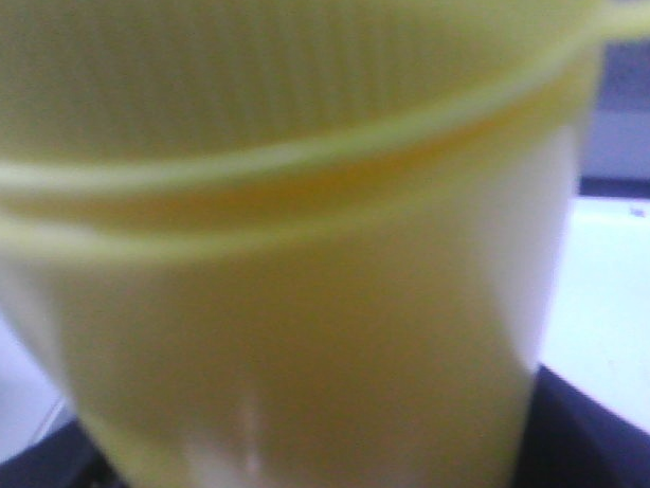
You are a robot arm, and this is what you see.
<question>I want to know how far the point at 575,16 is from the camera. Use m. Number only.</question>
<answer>0.135</answer>
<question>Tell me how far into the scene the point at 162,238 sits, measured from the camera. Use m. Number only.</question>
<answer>0.101</answer>
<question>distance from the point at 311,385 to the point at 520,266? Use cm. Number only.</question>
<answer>5.9</answer>
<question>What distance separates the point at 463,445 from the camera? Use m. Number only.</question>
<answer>0.073</answer>
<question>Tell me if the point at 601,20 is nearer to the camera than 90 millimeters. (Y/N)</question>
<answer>N</answer>
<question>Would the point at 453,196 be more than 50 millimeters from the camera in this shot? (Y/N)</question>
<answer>Y</answer>
